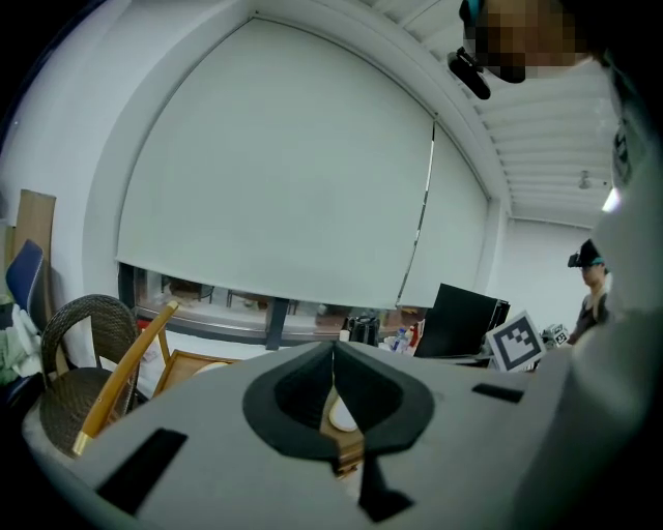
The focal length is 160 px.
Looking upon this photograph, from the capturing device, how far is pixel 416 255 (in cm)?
114.5

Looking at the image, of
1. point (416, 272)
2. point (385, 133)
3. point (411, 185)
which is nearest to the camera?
point (385, 133)

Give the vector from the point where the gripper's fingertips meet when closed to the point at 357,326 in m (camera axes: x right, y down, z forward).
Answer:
(0.152, 0.333, 0.818)

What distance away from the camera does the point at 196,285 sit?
102.7 centimetres

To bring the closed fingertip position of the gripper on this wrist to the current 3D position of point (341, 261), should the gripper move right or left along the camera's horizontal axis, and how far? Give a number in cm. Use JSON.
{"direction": "right", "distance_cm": 4.4}

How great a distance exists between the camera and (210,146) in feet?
1.642

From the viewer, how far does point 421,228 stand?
1.118 metres

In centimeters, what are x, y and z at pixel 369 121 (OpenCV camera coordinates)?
(24.0, -92.7, 78.8)

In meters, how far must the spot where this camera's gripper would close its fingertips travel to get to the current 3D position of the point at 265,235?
0.683

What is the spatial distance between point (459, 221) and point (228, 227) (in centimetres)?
205.8

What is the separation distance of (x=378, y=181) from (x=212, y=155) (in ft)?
2.968

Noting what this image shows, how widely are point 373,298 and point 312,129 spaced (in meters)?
1.075

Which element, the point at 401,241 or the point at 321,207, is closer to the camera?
the point at 321,207

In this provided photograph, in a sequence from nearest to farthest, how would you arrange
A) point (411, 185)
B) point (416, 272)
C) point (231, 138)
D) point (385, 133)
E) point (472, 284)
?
1. point (231, 138)
2. point (385, 133)
3. point (411, 185)
4. point (416, 272)
5. point (472, 284)

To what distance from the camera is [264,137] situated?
0.591 m

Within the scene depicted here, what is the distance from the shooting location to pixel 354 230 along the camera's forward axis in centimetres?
87.3

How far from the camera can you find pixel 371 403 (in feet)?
0.220

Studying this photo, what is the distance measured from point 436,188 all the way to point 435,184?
3.8 centimetres

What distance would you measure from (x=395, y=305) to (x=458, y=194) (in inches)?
56.01

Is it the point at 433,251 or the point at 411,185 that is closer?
the point at 411,185

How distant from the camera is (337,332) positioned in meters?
1.189

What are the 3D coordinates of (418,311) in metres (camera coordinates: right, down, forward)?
(1.047, 0.568, 1.729)

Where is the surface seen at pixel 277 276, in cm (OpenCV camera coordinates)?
(-26.9, 6.0, 73.9)

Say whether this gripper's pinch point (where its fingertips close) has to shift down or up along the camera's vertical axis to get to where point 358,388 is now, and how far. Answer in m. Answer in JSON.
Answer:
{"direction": "down", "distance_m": 0.020}

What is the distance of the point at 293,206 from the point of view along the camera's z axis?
2.345ft

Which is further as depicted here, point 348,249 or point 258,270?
point 348,249

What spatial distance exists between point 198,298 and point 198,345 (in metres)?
0.551
